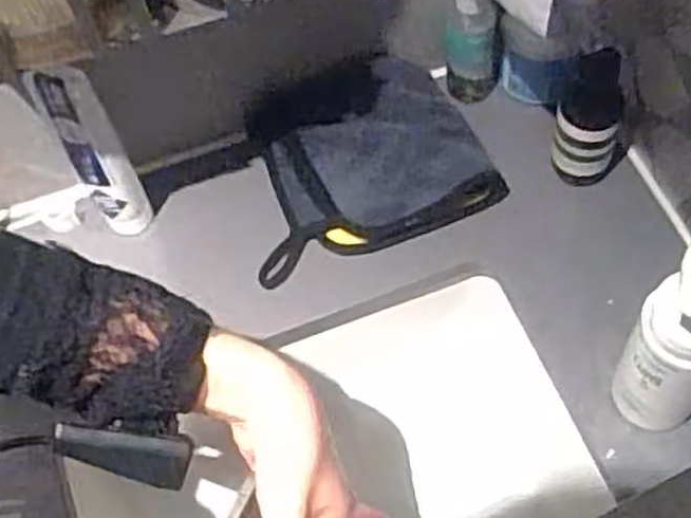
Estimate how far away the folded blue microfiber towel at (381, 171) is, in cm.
62.1
